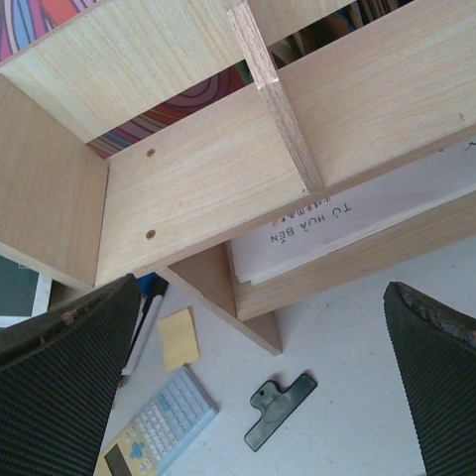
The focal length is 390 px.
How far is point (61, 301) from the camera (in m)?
0.296
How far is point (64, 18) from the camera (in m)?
0.576
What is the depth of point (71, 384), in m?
0.099
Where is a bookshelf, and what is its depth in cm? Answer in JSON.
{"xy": [439, 71], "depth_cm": 26.5}
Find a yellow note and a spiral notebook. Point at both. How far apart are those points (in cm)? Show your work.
Yellow note: at (175, 327), depth ≈ 55.3 cm
Spiral notebook: at (417, 187), depth ≈ 35.4 cm
Gap across the image ≈ 31.5 cm
Depth gap = 55.3 - 35.4 = 19.9 cm
Straight-line distance = √(gap across the image² + depth gap²) = √(31.5² + 19.9²) = 37.3 cm
